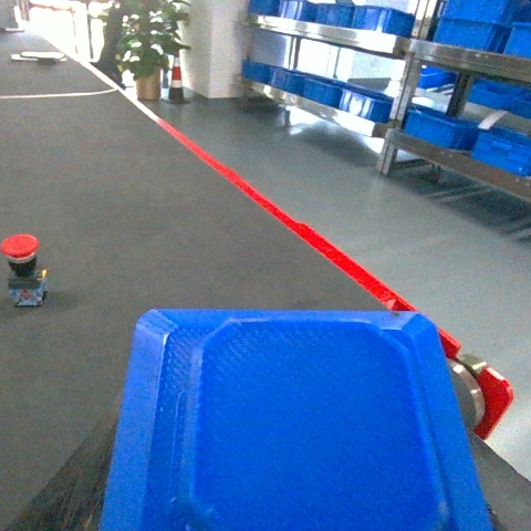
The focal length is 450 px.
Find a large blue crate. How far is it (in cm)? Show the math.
Location: (298, 420)
Edges: (120, 420), (460, 420)
Size in the image = 460 - 120 = 340 px
True size ≈ 4.9 cm
Distance = focal length × true size / size in the image = 450 × 4.9 / 340 = 6.5 cm
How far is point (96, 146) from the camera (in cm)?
99.5
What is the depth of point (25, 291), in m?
0.495
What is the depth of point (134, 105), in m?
1.305
